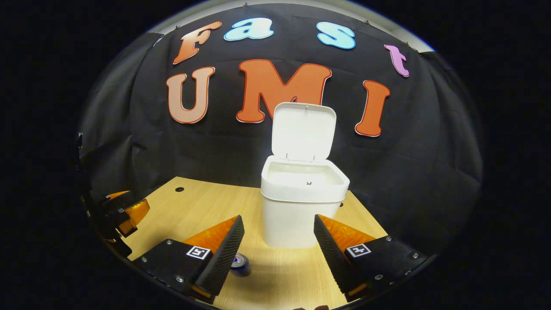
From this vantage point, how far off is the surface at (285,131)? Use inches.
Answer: The depth is 15.7 in.
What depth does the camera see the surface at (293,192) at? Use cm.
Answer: I'd say 24.7 cm.
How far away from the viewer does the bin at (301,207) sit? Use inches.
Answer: It's roughly 10.1 in from the lens.
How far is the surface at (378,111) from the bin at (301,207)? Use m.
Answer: Close to 0.573 m.
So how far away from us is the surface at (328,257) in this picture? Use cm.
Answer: Roughly 7.7 cm from the viewpoint.
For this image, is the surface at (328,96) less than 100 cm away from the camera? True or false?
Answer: true
